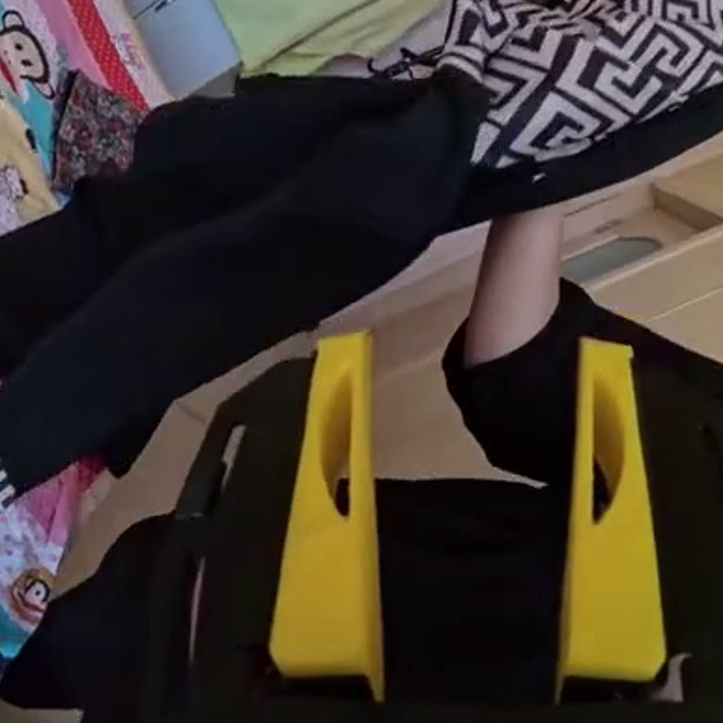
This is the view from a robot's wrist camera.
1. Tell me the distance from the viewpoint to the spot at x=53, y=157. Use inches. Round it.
Its depth is about 33 inches.
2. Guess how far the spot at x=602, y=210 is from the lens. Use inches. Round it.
It's about 103 inches away.
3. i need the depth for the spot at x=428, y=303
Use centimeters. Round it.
Estimated at 307 centimeters.
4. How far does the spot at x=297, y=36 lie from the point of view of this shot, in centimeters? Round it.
It's roughly 198 centimeters from the lens.
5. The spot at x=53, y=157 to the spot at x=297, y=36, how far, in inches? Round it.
60 inches
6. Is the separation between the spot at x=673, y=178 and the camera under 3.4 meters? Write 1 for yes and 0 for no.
1
